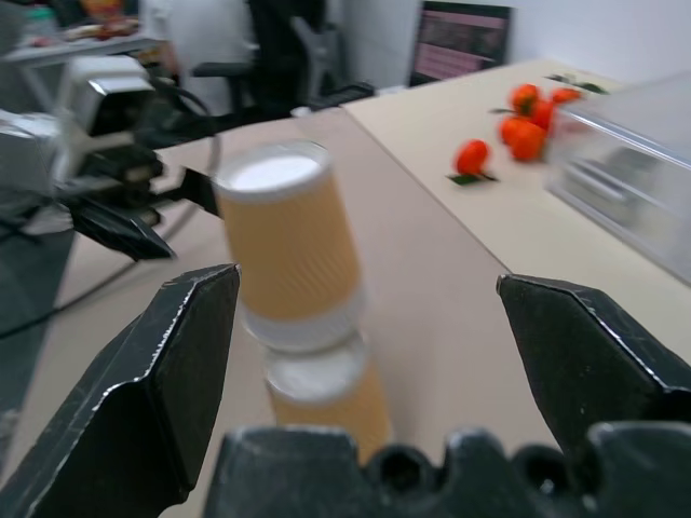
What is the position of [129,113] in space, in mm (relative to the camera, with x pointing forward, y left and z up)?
(284, 141, 94)

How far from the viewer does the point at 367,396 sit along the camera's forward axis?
0.22 meters

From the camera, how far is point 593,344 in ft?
0.23

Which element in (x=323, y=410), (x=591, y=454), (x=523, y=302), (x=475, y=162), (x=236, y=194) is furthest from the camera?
(x=475, y=162)

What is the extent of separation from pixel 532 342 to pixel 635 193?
36.1 cm

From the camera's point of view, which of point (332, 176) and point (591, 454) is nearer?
point (591, 454)

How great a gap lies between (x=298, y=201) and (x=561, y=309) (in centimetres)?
11.6

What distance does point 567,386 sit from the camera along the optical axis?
7.5cm

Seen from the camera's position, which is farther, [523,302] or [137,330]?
[523,302]

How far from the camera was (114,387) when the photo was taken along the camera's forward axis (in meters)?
0.06

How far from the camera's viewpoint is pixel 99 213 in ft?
0.96

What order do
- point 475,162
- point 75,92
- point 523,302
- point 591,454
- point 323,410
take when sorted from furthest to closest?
point 475,162 → point 75,92 → point 323,410 → point 523,302 → point 591,454

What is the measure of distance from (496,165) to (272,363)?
15.97 inches

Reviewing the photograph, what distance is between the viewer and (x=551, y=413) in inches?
3.16

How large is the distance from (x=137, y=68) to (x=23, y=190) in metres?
0.14

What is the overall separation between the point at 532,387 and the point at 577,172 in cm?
40.2

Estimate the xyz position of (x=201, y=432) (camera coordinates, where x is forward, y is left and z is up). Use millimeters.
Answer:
(71, 23, -30)

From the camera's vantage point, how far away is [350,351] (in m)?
0.21

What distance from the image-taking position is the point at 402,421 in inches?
10.53

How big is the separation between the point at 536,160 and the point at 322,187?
42.3 cm

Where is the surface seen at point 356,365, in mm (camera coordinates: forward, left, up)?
(208, -8, -54)

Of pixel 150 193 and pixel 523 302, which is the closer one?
pixel 523 302

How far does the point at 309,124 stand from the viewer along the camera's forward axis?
26.95 inches
